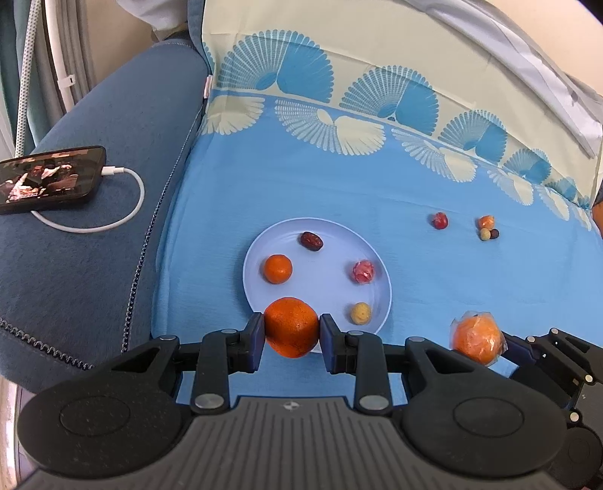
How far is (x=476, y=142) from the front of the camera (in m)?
0.653

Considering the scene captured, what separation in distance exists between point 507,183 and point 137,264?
3.081 feet

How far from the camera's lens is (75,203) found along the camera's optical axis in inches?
7.65

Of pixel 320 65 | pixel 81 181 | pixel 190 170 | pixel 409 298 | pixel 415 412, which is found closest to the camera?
pixel 415 412

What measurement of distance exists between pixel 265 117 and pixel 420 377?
0.613 m

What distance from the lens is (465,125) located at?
619 mm

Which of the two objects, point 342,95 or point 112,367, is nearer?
point 112,367

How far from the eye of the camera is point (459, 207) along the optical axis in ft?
1.750

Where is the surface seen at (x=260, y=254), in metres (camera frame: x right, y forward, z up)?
(-0.043, 0.367, -0.005)

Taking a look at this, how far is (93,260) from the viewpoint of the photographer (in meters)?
0.203

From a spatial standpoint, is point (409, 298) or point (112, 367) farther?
point (409, 298)

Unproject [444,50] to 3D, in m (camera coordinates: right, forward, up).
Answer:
(0.366, 0.476, 0.487)

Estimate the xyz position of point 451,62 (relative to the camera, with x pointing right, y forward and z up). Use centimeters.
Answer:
(39.4, 49.6, 47.0)

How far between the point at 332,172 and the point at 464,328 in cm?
40.7

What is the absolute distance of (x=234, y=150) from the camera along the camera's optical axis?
499 mm

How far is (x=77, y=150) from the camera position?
0.208 meters

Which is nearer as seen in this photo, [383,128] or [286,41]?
[286,41]

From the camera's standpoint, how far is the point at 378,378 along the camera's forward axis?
0.231 feet

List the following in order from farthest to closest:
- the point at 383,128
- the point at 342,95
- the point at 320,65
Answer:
the point at 383,128, the point at 342,95, the point at 320,65

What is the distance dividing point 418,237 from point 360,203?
0.396 feet

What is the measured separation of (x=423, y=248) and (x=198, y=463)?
47.6 centimetres

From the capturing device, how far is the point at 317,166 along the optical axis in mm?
515

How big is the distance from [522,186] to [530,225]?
0.644ft
